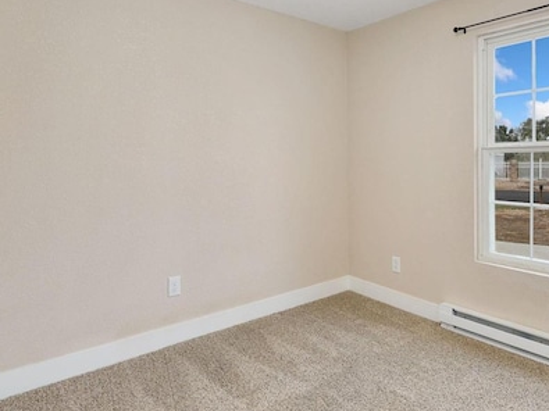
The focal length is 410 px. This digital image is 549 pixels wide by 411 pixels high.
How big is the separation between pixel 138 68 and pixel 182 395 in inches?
73.5

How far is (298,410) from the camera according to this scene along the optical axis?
2.04m

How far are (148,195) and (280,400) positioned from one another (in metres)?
1.42

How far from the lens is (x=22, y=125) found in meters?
2.22

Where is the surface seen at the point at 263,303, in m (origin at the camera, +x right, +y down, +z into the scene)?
(-0.07, 0.74, 3.23)

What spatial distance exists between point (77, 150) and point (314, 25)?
82.7 inches

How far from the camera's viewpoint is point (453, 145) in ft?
9.14

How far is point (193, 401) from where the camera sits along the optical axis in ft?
7.07

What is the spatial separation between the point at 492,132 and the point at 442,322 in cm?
139

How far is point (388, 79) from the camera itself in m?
3.20

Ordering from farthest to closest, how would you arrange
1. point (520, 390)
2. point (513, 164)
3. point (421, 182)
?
point (421, 182) > point (513, 164) > point (520, 390)

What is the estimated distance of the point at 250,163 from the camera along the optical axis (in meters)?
3.08

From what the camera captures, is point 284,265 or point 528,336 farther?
point 284,265

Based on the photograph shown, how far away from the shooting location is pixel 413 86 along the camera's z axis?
3010mm

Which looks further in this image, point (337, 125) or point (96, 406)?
point (337, 125)

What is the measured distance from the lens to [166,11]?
2594 mm

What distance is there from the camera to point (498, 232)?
269cm

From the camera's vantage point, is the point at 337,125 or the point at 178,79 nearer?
the point at 178,79

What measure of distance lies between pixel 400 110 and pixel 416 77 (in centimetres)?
28

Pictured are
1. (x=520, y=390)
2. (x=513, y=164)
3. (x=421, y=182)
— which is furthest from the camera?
(x=421, y=182)

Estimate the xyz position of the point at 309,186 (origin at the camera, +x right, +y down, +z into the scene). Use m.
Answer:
(0.30, -0.17, 3.44)

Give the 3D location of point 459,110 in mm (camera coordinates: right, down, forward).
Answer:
(1302, -670, 2722)

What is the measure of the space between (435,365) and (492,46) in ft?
6.83
